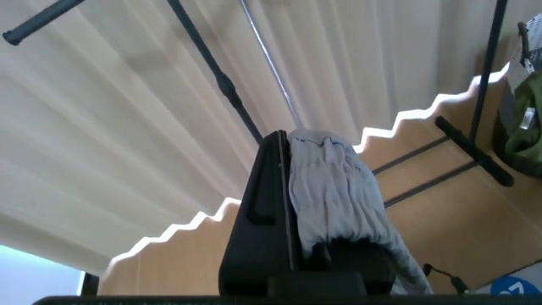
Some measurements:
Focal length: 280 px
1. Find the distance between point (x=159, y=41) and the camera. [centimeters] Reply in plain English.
In camera coordinates, point (x=159, y=41) has a depth of 78.0 cm.
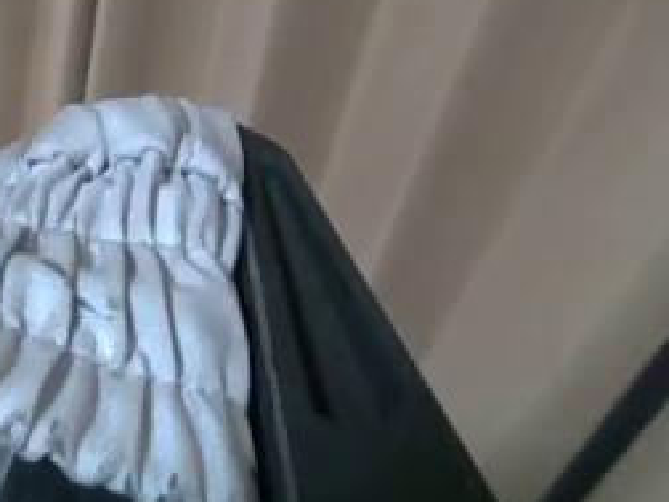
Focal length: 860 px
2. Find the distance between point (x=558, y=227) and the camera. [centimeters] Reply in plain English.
In camera coordinates, point (x=558, y=227) has a depth of 87.0 cm.
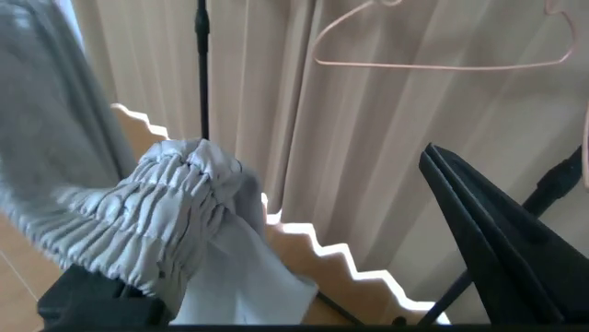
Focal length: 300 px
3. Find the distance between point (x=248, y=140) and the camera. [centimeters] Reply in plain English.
In camera coordinates, point (x=248, y=140) has a depth of 106.7 cm.
